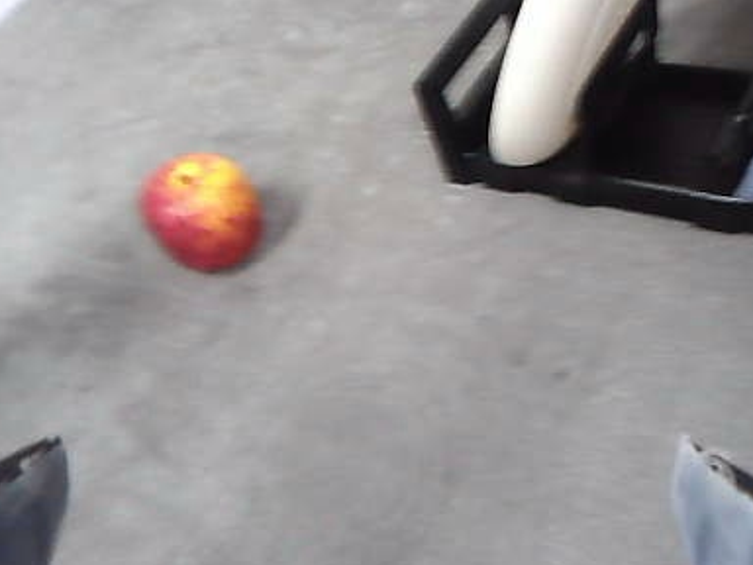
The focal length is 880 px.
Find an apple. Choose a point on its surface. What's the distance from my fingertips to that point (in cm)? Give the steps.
Where the fingertips would meet: at (391, 462), depth ≈ 13.4 cm
Apple: at (200, 205), depth ≈ 54.4 cm
Ahead = object depth - fingertip depth = 54.4 - 13.4 = 41.0 cm
Right of the fingertips ≈ -11.8 cm
Down from the fingertips ≈ -7.9 cm
Distance = √(ahead² + right² + down²) = √(41.0² + (-11.8)² + (-7.9)²) = 43.4 cm
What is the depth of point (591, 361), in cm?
45.1
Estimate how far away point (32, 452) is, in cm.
11.3
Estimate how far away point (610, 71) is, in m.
0.498
